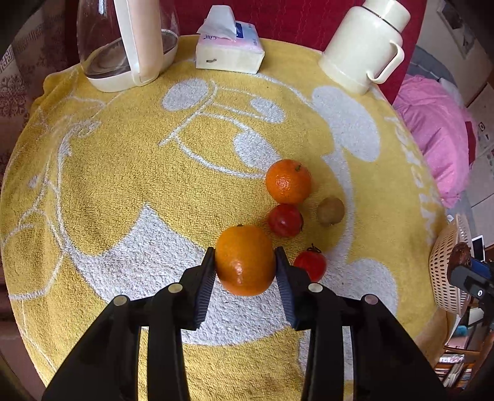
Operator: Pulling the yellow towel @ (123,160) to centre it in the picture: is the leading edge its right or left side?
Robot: right
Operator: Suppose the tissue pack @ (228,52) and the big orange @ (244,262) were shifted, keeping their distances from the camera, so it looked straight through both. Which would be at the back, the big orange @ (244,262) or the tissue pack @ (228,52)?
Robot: the tissue pack
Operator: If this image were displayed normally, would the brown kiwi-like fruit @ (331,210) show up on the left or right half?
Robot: right
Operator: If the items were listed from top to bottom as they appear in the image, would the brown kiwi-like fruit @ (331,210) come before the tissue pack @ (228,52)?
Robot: no
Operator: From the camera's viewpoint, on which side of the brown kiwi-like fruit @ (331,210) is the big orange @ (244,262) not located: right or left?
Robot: right
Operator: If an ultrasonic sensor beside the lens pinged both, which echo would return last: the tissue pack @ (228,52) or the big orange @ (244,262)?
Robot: the tissue pack
